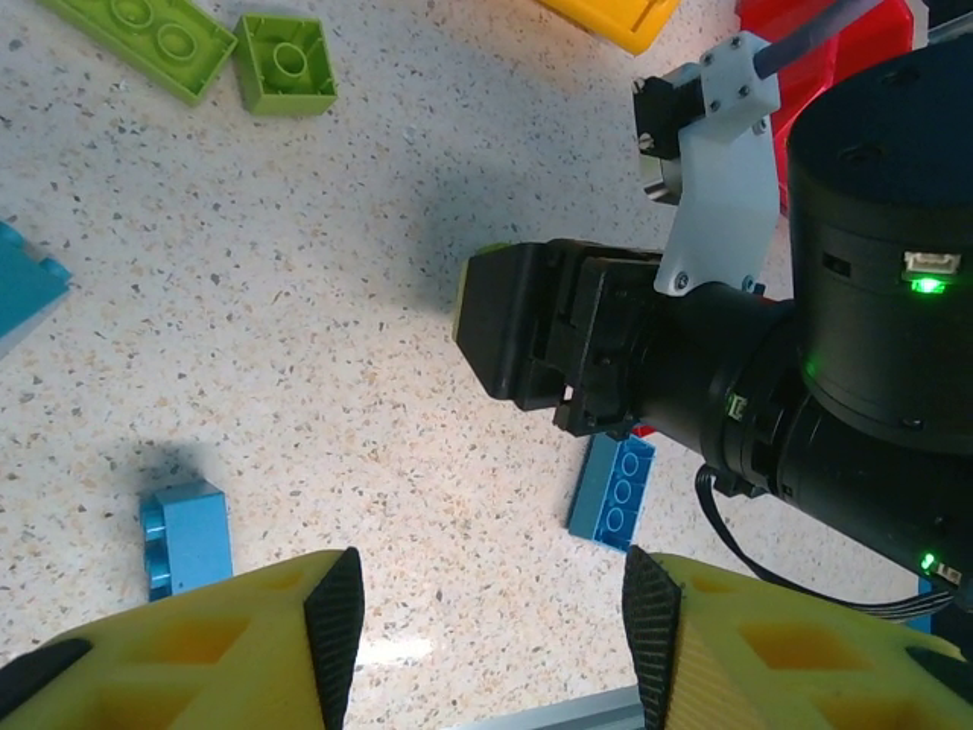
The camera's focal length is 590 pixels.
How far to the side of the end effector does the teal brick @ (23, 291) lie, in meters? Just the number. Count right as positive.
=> -0.142
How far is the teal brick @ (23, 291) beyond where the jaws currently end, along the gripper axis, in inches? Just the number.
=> 3.8
